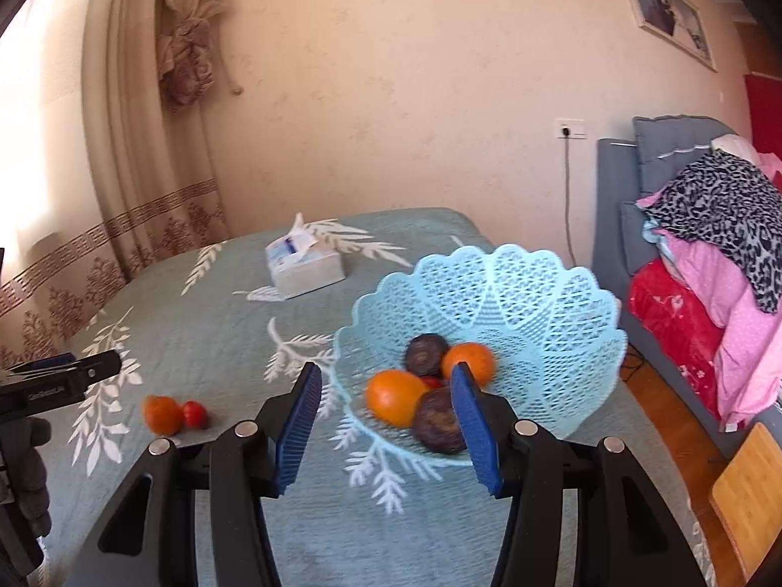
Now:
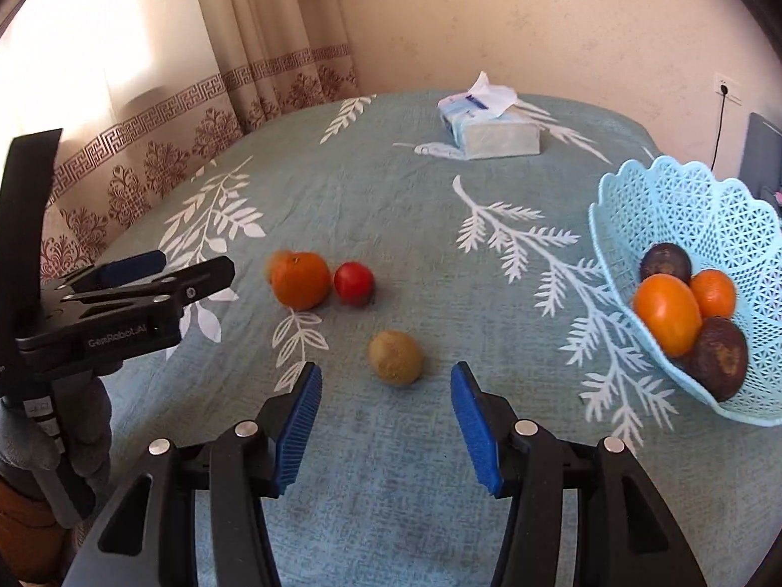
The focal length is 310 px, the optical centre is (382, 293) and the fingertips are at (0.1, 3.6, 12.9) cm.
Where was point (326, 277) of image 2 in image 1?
[176, 413]
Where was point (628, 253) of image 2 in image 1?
[394, 352]
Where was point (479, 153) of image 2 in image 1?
[293, 292]
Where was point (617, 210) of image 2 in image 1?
[379, 321]
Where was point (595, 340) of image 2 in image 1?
[359, 428]
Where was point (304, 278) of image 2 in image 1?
[164, 413]
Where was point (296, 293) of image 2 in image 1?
[159, 425]
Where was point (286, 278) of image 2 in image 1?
[151, 415]
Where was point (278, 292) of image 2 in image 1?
[150, 425]
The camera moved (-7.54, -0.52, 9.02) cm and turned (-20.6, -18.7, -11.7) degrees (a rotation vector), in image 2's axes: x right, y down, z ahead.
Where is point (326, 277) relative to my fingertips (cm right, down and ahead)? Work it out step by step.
Same point in image 1: (176, 413)
Lens distortion: too large to triangulate
Depth ≈ 19.6 cm
Right of the camera = (x - centre x) · depth / focal length = (326 - 382) · 19.6 / 310 = -3.5 cm
Down from the camera = (y - centre y) · depth / focal length = (277 - 293) · 19.6 / 310 = -1.0 cm
From the fingertips = (right, down, depth) - fingertips = (-3.5, -1.0, 19.6) - (0.1, 3.6, 12.9) = (-3.6, -4.6, 6.7) cm
Between the fingers? no
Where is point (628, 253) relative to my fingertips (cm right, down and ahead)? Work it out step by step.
Same point in image 1: (394, 352)
Lens distortion: too large to triangulate
Depth ≈ 16.2 cm
Right of the camera ≈ 17.0 cm
Down from the camera ≈ -2.7 cm
From the fingertips = (right, down, depth) - fingertips = (17.0, -2.7, 16.2) - (0.1, 3.6, 12.9) = (16.9, -6.3, 3.3) cm
Between the fingers? no
